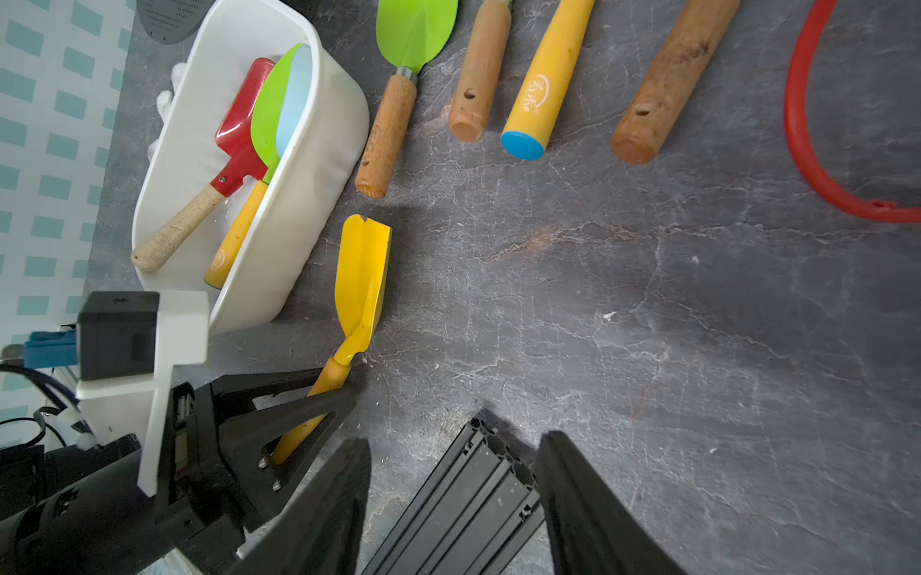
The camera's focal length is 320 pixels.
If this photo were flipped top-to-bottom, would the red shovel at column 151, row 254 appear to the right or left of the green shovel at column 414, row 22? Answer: left
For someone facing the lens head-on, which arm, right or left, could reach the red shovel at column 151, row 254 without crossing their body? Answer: right
